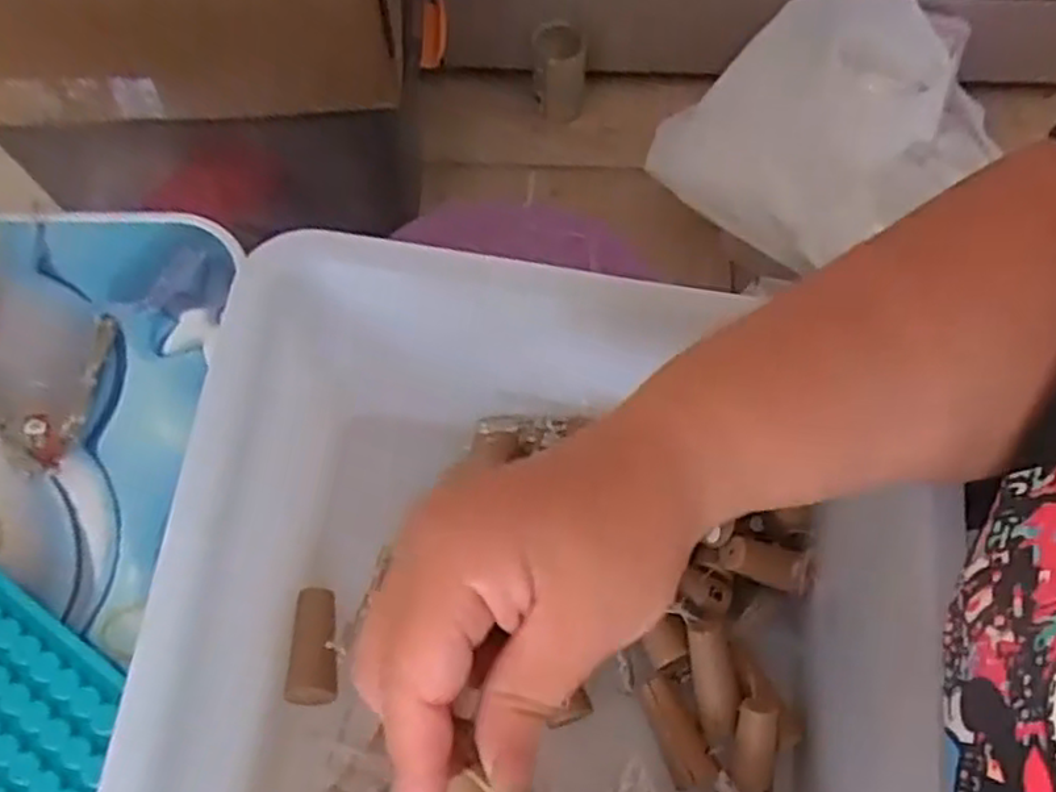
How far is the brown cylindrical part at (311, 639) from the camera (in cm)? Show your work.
Opposite edges: (311, 586), (310, 706)
True span ≈ 5.3 cm
Apparent span = √((311 - 310)² + (706 - 586)²) = 120 px
Focal length ≈ 870 px
Depth = focal length · true span / apparent span = 870 · 5.3 / 120 = 38.4 cm
